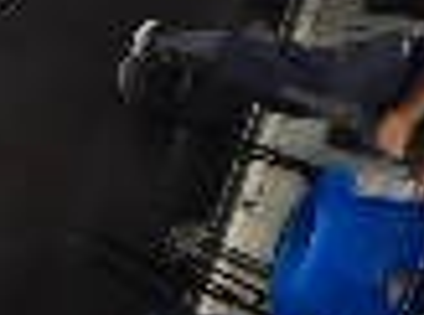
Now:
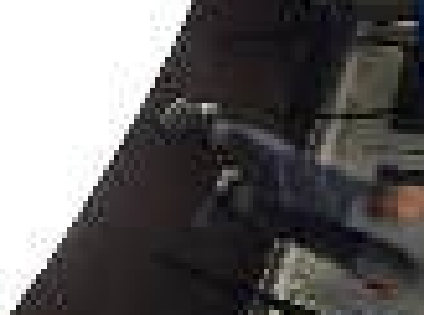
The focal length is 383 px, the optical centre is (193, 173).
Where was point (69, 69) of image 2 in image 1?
out of view
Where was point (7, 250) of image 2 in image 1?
out of view
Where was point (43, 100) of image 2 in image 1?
out of view
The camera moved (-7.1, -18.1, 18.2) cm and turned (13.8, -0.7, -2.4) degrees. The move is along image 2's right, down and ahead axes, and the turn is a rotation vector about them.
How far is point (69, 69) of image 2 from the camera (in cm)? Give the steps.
Same point in image 1: out of view, so can't triangulate
Estimated depth ≈ 17.5 cm
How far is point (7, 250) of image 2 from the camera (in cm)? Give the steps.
Same point in image 1: out of view, so can't triangulate
Estimated depth ≈ 16.3 cm
